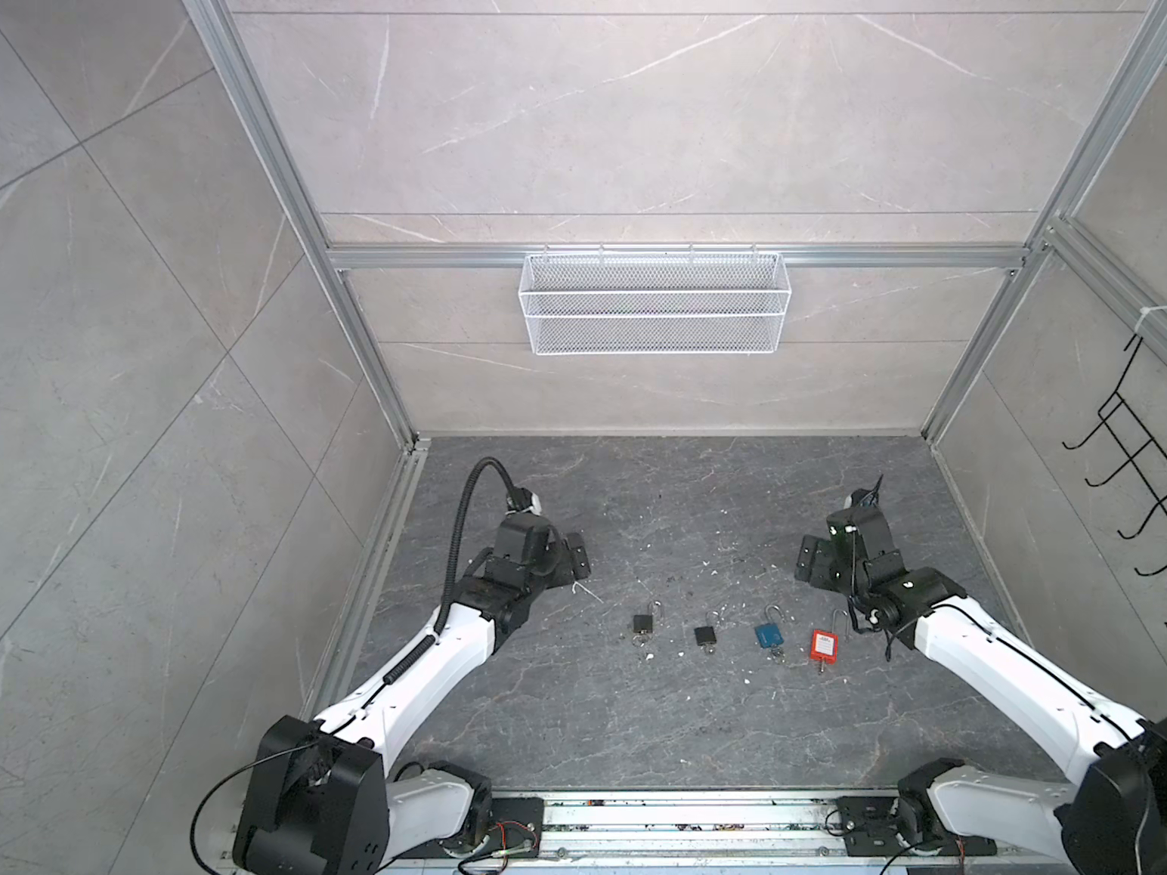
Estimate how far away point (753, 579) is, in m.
1.004
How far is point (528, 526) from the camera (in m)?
0.648
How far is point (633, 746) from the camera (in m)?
0.822
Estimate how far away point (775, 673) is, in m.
0.892
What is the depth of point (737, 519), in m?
1.086
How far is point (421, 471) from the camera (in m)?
1.174
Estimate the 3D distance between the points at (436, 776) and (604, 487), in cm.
62.3
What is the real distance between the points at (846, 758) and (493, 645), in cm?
56.0
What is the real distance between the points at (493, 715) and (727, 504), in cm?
57.4
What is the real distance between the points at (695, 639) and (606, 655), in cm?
15.1
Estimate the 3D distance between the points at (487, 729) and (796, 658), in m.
0.500
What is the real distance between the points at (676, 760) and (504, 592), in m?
0.400
